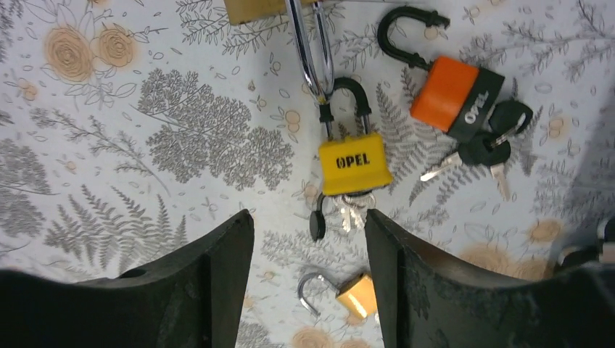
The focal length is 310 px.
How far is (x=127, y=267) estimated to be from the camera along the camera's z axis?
0.305 meters

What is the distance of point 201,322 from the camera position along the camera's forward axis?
80 mm

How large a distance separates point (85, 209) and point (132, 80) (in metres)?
0.136

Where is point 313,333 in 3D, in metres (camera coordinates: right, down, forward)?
(0.003, 0.151, 0.304)

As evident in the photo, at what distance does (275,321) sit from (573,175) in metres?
0.277

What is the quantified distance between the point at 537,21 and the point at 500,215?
13.5cm

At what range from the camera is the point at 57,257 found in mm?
312

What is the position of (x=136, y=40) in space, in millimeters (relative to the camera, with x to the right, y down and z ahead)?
(-128, -100, 228)

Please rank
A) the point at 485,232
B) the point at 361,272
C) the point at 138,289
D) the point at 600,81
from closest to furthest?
the point at 138,289
the point at 600,81
the point at 485,232
the point at 361,272

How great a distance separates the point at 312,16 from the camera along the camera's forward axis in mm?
209

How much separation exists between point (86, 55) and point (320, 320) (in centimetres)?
29.8

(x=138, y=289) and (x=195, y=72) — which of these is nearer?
(x=138, y=289)

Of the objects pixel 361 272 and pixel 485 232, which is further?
pixel 361 272

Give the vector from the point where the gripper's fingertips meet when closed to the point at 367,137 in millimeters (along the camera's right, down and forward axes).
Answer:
(39, -45, 60)

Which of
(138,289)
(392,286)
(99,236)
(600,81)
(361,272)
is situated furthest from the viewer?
(99,236)

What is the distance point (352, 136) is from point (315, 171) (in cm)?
4.0

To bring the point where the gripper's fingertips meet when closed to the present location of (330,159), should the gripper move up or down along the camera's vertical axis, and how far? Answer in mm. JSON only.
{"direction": "up", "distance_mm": 31}

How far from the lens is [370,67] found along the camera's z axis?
21.5 cm

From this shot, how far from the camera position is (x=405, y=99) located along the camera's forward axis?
0.219 m

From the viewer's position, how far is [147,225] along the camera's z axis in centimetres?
28.4

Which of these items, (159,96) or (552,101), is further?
(159,96)

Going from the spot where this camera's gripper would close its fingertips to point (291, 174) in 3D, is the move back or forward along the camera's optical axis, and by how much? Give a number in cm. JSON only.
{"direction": "forward", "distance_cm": 10.0}

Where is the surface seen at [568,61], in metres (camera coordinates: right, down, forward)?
(0.165, -0.074, 0.199)

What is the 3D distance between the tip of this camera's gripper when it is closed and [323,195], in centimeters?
8.4

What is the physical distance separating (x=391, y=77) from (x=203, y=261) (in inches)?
7.10

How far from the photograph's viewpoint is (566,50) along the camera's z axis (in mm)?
197

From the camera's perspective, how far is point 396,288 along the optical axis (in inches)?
3.79
